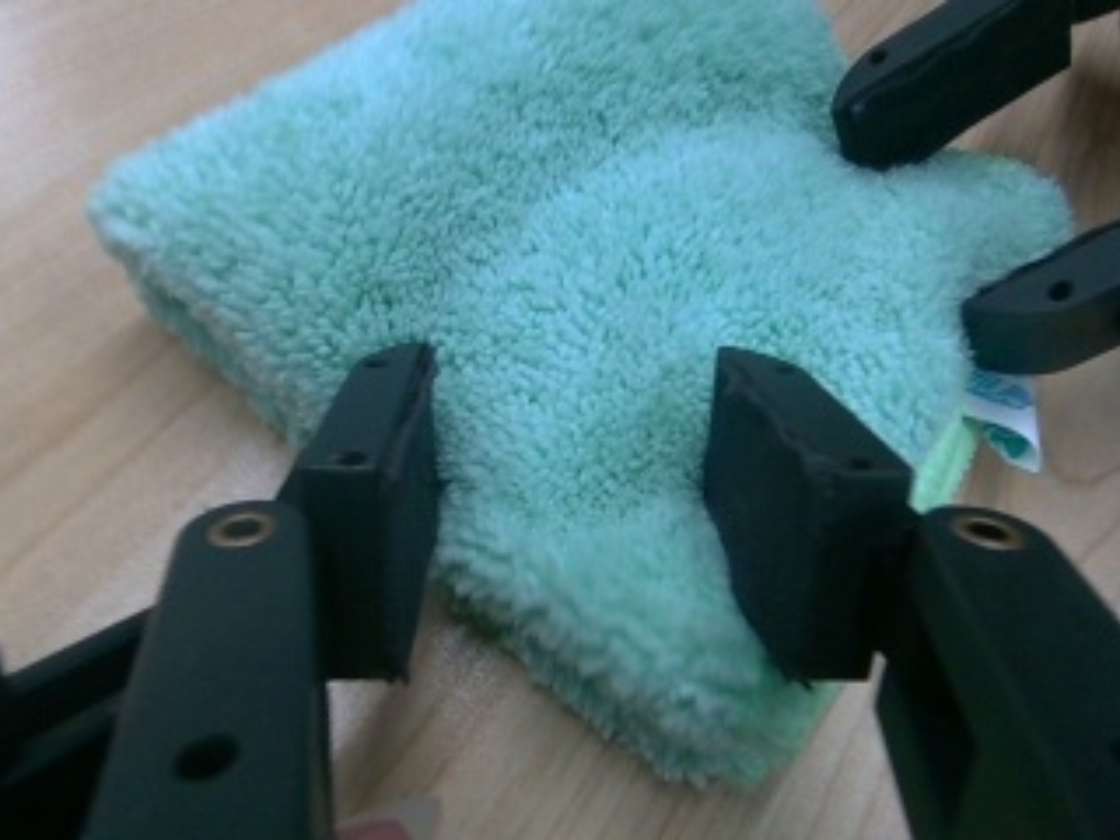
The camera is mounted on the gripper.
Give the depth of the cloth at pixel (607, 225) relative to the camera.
0.111 m
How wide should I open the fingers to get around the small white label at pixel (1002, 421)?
0.010 m
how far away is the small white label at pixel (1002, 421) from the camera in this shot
0.118 m
